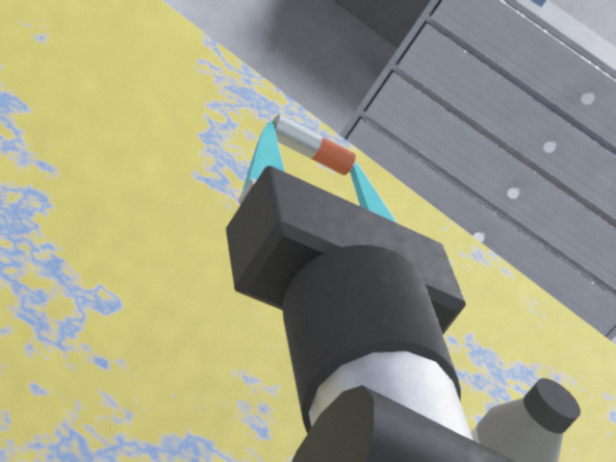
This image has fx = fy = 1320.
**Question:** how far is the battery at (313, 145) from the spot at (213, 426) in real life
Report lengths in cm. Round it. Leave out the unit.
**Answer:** 17

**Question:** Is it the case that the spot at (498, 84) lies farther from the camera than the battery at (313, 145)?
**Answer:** Yes.

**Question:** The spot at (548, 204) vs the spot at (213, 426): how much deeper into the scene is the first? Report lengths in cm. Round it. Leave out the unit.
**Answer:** 208

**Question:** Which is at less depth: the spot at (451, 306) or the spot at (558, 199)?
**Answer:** spot at (451, 306)

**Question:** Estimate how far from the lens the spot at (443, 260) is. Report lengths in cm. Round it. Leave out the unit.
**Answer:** 65

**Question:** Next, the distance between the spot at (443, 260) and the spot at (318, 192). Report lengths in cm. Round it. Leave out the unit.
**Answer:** 7

